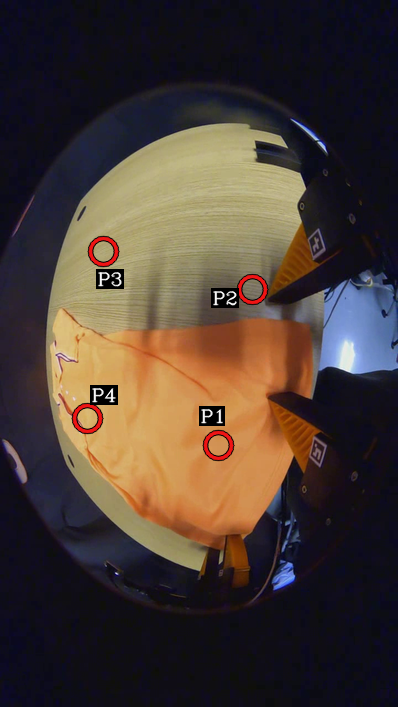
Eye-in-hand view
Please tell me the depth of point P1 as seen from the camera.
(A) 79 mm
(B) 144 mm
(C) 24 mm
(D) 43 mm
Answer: B
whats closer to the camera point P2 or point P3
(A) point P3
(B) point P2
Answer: B
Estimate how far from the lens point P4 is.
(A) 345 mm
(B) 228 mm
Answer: B
